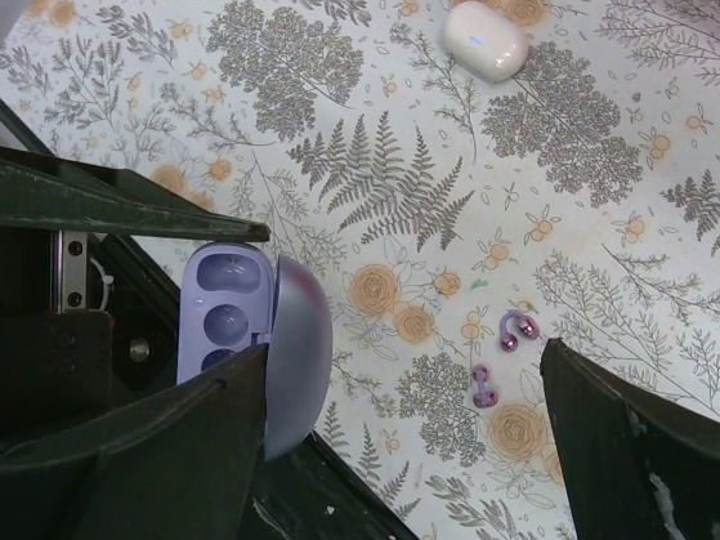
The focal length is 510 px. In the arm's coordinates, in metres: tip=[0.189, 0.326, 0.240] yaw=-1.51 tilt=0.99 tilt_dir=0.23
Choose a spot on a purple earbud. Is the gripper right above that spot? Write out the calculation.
Purple earbud: at (484, 397)
Spot straight below the gripper: (492, 346)
Error right in the picture ~ -0.004 m
Error up in the picture ~ -0.035 m
Picture right, in the arm's axes = (cos(yaw), sin(yaw)) = (cos(-1.51), sin(-1.51)) = (0.061, -0.998)
Picture up, in the arm's axes = (-sin(yaw), cos(yaw)) = (0.998, 0.061)
Move = error right * picture right + error up * picture up = -0.004 * (0.061, -0.998) + (-0.035) * (0.998, 0.061) = (-0.035, 0.002) m
Goal = tip + move = (0.189, 0.326) + (-0.035, 0.002) = (0.154, 0.328) m
Length of the move = sqrt((-0.035)**2 + 0.002**2) = 0.035 m
Lined up (within 0.02 m)? 0.035 >= 0.02, so no
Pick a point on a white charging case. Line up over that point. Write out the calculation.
White charging case: at (484, 40)
Spot straight below the gripper: (492, 346)
Error right in the picture ~ 0.001 m
Error up in the picture ~ 0.215 m
Picture right, in the arm's axes = (cos(yaw), sin(yaw)) = (cos(-1.51), sin(-1.51)) = (0.061, -0.998)
Picture up, in the arm's axes = (-sin(yaw), cos(yaw)) = (0.998, 0.061)
Move = error right * picture right + error up * picture up = 0.001 * (0.061, -0.998) + 0.215 * (0.998, 0.061) = (0.215, 0.012) m
Goal = tip + move = (0.189, 0.326) + (0.215, 0.012) = (0.404, 0.338) m
Length of the move = sqrt(0.215**2 + 0.012**2) = 0.215 m
Lined up before the move (within 0.02 m)? 0.215 >= 0.02, so no
